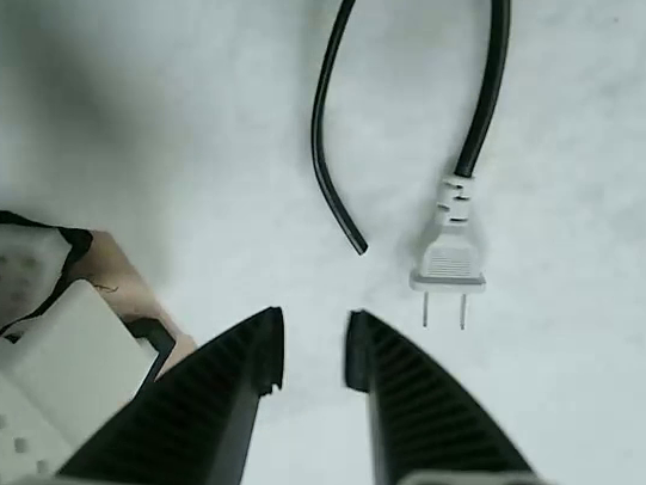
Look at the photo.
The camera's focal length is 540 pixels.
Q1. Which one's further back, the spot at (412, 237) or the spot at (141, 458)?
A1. The spot at (412, 237)

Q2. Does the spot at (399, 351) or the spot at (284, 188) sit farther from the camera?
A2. The spot at (284, 188)

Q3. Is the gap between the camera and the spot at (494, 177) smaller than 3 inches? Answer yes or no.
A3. No

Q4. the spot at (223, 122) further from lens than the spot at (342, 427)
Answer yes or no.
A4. No

